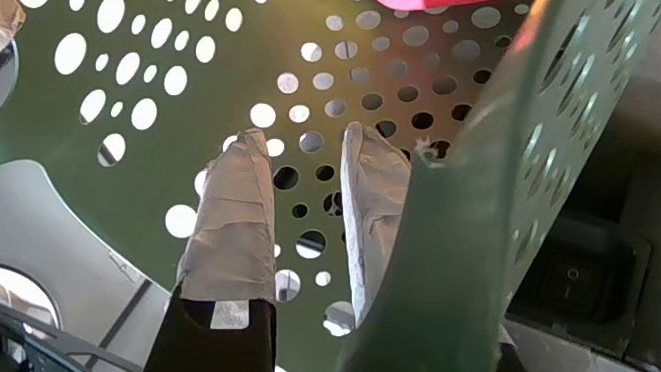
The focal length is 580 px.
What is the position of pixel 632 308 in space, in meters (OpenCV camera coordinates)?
(0.158, 0.065, 0.329)

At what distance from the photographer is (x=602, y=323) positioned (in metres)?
0.33

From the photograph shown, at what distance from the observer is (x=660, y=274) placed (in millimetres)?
340

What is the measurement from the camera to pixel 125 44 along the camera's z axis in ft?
0.79

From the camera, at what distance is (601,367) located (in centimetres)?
32.8

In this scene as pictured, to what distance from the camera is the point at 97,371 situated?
0.47 m

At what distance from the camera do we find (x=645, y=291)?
0.33m

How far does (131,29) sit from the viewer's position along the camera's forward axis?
0.788 feet

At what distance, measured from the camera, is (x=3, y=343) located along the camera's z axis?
463mm

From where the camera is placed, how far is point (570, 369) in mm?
347
